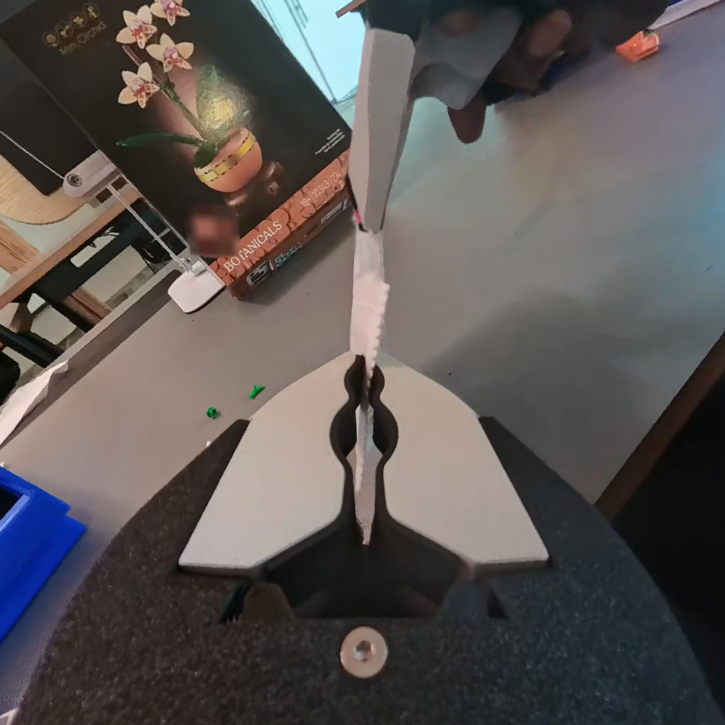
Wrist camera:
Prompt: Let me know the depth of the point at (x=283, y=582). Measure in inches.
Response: Approx. 2.5 in.

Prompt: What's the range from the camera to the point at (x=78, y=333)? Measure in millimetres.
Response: Approx. 3868 mm.

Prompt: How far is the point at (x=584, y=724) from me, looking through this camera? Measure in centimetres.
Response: Approx. 4.1 cm.

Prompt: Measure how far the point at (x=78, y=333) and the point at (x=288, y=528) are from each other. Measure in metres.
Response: Approx. 4.722 m.

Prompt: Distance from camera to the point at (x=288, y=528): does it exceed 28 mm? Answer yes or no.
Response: Yes.

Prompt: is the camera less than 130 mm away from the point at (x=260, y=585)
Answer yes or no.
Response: Yes.

